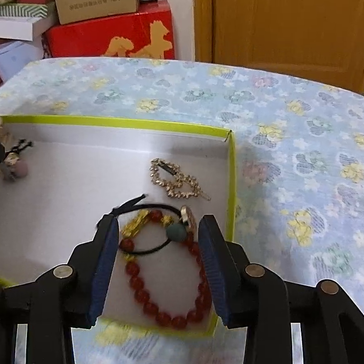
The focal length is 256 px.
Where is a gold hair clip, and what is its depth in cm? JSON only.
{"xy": [177, 181], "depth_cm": 19.6}
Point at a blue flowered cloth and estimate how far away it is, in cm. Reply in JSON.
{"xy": [325, 150], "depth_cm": 21.1}
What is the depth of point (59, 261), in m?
0.161
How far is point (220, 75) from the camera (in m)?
0.316
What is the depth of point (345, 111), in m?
0.247
